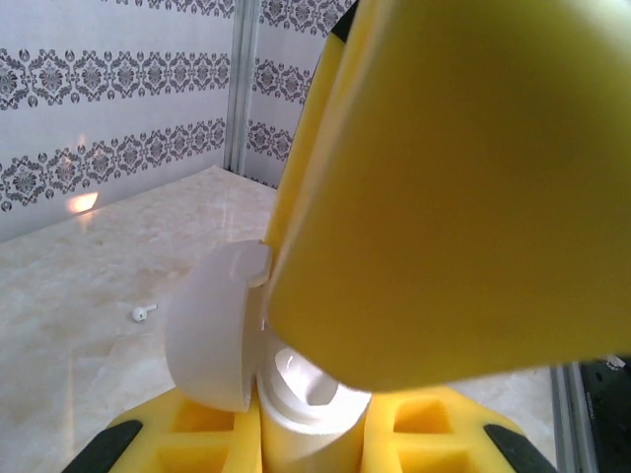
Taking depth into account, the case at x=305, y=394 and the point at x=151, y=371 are 37.9 centimeters apart.
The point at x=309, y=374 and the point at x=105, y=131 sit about 67.1 centimeters from each other.
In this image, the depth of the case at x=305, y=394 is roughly 6.2 centimeters.
